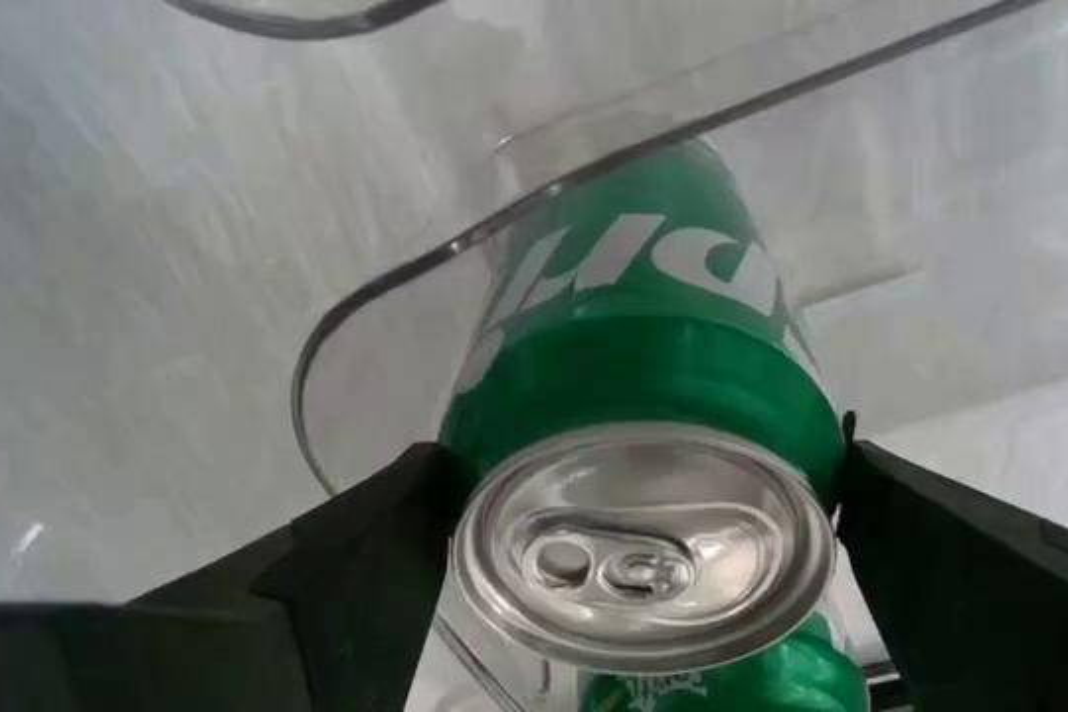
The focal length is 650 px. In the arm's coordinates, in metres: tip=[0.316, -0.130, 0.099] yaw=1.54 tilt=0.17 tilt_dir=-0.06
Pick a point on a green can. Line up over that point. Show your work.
Green can: pixel (641, 428)
Going straight down, the gripper lands at: (653, 468)
Offset right in the picture ≈ -0.004 m
Offset up in the picture ≈ 0.020 m
Picture right, in the arm's axes = (cos(yaw), sin(yaw)) = (cos(1.54), sin(1.54)) = (0.031, 1.000)
Picture up, in the arm's axes = (-sin(yaw), cos(yaw)) = (-1.000, 0.031)
Move = offset right × picture right + offset up × picture up = -0.004 × (0.031, 1.000) + 0.020 × (-1.000, 0.031) = (-0.020, -0.003) m
Goal = tip + move = (0.316, -0.130) + (-0.020, -0.003) = (0.296, -0.133) m
Length of the move = √((-0.020)² + (-0.003)²) = 0.02022 m
Lined up to begin with (within 0.02 m)? 0.02022 ≥ 0.02, so no
